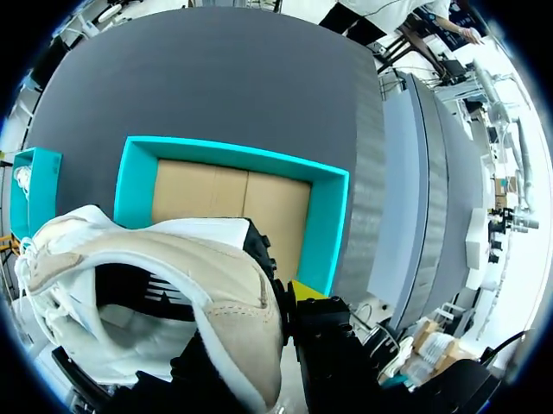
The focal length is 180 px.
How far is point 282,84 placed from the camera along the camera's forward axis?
0.391m

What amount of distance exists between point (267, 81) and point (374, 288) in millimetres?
984

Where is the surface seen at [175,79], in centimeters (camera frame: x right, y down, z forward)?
(-25.6, -34.1, 32.7)

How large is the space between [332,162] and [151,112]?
0.472 m

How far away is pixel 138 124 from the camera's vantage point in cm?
31.6

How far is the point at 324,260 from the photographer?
1.034 feet

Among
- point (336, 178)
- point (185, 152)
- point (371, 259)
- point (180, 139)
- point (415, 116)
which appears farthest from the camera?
point (415, 116)

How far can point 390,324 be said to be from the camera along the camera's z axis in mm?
610

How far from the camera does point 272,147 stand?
0.394m

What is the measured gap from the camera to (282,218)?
0.402m

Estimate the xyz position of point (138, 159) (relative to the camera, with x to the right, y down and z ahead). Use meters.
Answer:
(-0.238, -0.092, 0.245)

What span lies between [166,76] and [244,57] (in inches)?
8.59

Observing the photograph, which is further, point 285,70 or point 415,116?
point 415,116

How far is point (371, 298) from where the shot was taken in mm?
1424

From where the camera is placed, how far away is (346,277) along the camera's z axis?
461 mm

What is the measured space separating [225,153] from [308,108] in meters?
0.274

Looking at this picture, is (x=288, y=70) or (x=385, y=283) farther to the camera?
(x=385, y=283)
